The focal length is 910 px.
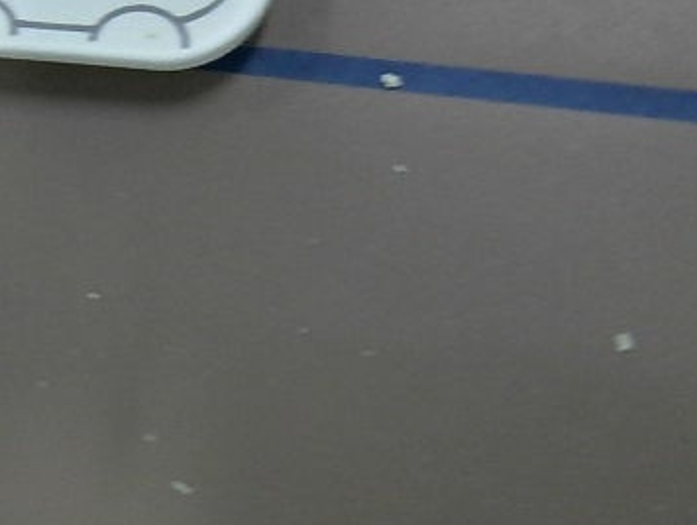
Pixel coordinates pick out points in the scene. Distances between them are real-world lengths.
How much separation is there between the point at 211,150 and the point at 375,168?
0.172 ft

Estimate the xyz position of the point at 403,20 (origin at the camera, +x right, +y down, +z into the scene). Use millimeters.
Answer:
(17, -76, 286)

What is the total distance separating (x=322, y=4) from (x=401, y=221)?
0.245 feet

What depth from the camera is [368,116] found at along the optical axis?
0.281 metres

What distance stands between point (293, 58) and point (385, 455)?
0.126m

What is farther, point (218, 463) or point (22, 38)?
point (22, 38)

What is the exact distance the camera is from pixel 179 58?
280 millimetres

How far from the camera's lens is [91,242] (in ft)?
0.925

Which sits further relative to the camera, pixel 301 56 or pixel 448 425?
pixel 301 56

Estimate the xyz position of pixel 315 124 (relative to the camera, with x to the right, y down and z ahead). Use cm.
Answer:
(-1.0, -4.3, 28.2)

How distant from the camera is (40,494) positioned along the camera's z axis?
0.269 m

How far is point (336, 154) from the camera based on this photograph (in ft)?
0.919

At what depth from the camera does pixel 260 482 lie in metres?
0.264

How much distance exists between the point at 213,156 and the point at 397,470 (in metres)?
0.112

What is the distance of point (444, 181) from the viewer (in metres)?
0.275

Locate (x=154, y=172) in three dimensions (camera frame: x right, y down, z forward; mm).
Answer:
(-61, -29, 284)

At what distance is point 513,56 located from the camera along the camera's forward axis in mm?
280

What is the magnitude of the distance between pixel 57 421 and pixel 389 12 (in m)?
0.163

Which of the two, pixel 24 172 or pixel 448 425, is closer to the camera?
pixel 448 425

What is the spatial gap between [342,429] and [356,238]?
5.7 cm

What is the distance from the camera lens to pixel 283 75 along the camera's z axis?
0.286 meters
